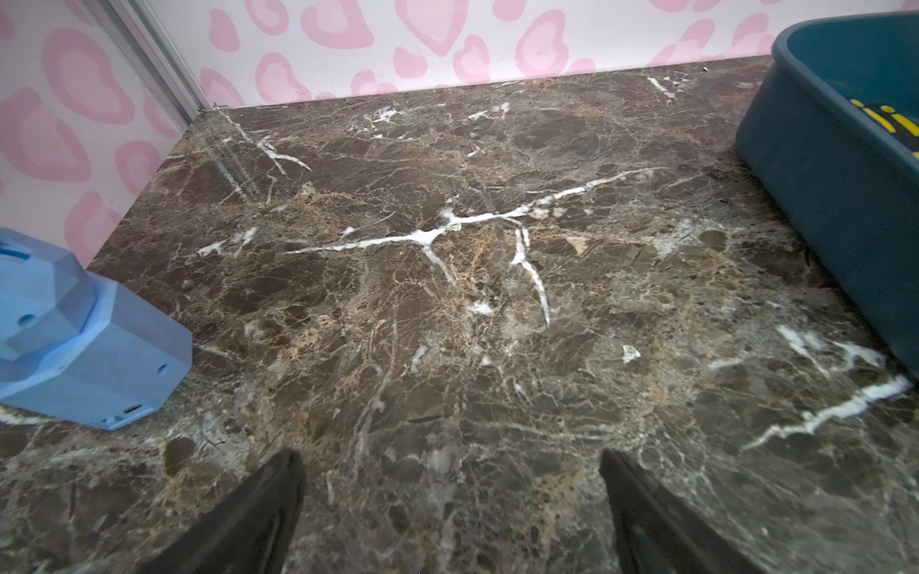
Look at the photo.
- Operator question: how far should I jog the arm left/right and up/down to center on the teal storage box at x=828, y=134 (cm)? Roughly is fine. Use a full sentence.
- Aiming the tool tip at the teal storage box at x=828, y=134 without moving forward requires 21cm to the right and 8cm up.
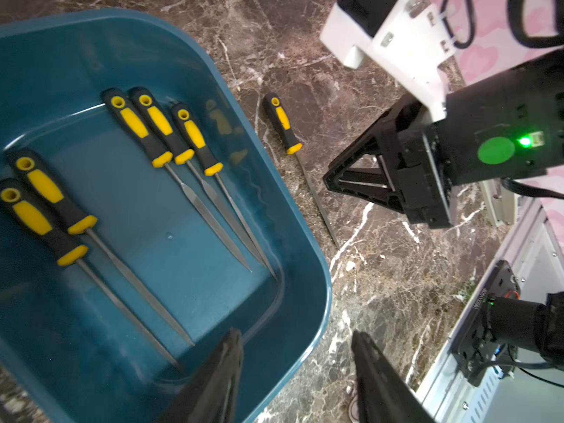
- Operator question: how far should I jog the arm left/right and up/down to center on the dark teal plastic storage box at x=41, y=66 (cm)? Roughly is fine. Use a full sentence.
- Aiming the tool tip at the dark teal plastic storage box without moving forward requires 15cm to the left and 10cm up.
